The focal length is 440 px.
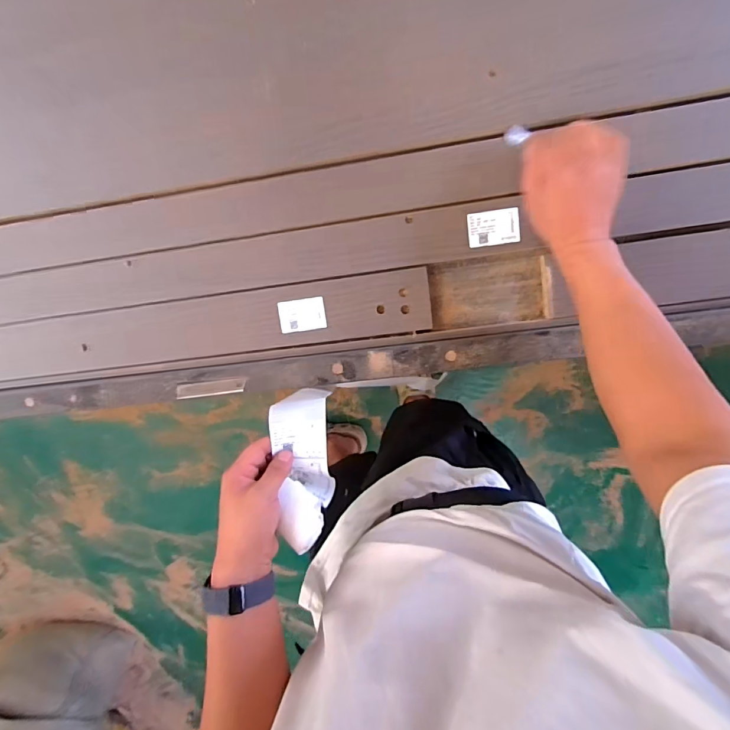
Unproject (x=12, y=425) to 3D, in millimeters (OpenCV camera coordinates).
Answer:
(-1190, 205, 1493)

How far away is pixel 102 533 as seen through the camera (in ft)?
5.046

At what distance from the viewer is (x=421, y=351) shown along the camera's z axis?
54.7 centimetres

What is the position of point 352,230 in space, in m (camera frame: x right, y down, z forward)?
(-0.016, -0.173, 0.568)

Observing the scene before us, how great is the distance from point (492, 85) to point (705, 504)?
18.73 inches

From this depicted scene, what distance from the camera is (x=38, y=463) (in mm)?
1598

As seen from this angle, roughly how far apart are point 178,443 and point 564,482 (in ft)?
4.086

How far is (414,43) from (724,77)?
474 millimetres

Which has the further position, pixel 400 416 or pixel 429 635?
pixel 400 416

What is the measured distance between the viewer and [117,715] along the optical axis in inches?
66.90

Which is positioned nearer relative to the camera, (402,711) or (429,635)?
(402,711)

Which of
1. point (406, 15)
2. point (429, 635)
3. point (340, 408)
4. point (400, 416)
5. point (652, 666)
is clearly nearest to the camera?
point (652, 666)

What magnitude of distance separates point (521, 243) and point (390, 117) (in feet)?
0.718

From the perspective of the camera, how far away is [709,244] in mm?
657

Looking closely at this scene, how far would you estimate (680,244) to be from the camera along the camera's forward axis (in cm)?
68.7

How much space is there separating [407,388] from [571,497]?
598 millimetres

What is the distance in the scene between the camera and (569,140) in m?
0.448

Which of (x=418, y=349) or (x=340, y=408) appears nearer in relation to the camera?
(x=418, y=349)

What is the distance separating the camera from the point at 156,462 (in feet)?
4.762

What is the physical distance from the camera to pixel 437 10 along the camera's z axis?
1.655ft

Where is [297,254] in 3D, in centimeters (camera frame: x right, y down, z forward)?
(-9.1, -14.9, 59.6)

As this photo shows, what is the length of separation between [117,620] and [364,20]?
1.848m

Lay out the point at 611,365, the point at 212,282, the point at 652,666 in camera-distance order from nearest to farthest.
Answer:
the point at 652,666, the point at 611,365, the point at 212,282
